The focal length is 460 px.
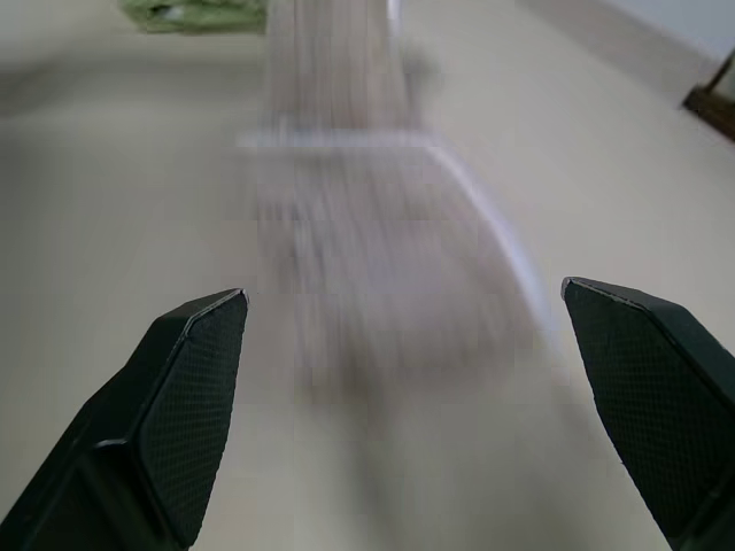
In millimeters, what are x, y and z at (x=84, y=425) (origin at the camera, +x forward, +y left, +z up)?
(57, 36, -19)

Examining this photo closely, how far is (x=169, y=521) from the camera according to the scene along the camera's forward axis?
2.45 inches

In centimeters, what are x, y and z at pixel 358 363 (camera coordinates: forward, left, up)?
(17.7, 0.1, -3.4)

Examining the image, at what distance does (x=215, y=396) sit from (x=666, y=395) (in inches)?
2.90

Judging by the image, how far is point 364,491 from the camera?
14.8 centimetres

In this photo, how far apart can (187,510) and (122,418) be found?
20 mm

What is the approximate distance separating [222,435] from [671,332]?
0.078 meters

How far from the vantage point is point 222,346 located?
0.279 ft

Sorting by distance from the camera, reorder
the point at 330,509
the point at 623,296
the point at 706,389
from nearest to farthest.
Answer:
the point at 706,389
the point at 623,296
the point at 330,509

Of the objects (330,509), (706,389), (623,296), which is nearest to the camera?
(706,389)

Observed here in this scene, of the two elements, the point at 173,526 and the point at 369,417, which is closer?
the point at 173,526

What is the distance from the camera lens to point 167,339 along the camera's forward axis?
70 mm

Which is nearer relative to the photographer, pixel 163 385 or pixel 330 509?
pixel 163 385

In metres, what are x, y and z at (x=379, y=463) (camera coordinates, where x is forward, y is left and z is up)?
(0.155, -0.006, -0.065)

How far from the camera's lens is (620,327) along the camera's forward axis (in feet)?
0.264

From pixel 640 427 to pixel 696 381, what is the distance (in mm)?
16

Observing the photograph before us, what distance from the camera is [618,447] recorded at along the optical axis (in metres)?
0.081

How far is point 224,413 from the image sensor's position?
0.283 feet

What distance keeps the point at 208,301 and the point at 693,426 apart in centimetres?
8.2

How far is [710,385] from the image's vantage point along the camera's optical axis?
0.197ft

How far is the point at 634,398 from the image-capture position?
0.249 feet

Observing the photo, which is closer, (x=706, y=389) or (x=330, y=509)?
(x=706, y=389)
